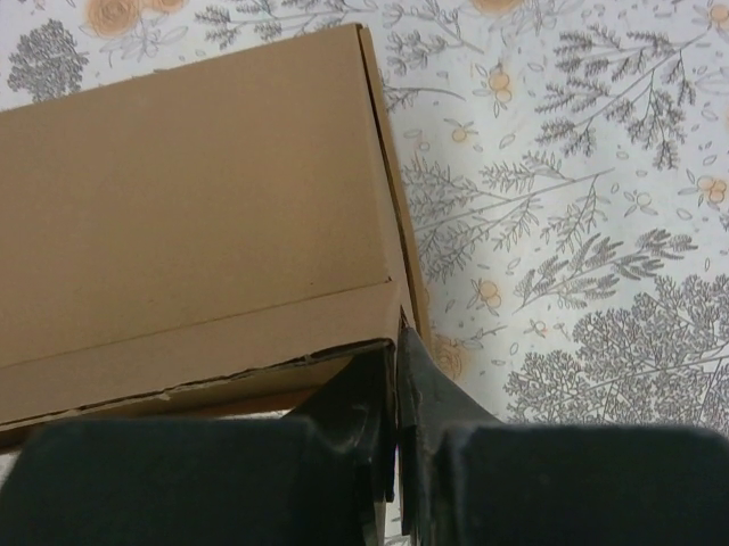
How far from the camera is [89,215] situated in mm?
178

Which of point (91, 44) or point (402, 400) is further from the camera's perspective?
point (91, 44)

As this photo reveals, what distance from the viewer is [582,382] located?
275 millimetres

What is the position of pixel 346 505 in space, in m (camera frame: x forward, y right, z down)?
(0.053, -0.002, 0.025)

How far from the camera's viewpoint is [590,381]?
0.274 m

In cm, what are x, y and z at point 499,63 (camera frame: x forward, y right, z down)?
(30.5, 8.5, -13.2)

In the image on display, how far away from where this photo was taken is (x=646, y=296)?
274 millimetres

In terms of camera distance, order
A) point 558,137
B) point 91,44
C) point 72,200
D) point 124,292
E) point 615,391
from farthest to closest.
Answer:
point 91,44 > point 558,137 > point 615,391 > point 72,200 > point 124,292

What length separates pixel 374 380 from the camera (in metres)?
0.100

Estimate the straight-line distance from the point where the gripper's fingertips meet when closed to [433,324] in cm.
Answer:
14.7

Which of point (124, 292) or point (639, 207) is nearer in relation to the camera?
point (124, 292)

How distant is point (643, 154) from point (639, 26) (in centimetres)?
8.2

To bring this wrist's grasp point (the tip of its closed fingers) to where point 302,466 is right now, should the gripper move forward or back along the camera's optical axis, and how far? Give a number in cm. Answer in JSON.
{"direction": "back", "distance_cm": 11.5}

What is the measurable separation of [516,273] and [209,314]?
19.4cm

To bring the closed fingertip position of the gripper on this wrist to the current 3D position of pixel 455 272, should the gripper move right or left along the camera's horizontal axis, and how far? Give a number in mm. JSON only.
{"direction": "right", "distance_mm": 46}

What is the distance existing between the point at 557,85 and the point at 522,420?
0.204 meters

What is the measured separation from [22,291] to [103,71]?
0.243m

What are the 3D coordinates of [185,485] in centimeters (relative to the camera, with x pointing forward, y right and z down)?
(3.2, -1.1, 1.4)

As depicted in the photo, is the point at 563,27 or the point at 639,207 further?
the point at 563,27

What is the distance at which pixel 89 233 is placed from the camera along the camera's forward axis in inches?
6.83

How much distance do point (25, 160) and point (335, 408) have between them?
0.600 ft

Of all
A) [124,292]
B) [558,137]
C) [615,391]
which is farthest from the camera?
[558,137]

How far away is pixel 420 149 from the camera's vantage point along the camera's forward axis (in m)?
0.307

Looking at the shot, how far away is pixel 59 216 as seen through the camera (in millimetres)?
180

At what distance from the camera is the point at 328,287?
14.8 centimetres

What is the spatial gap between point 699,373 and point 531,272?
4.33 inches

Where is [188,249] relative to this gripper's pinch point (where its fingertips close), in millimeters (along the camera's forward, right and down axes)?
(14, -65, -27)
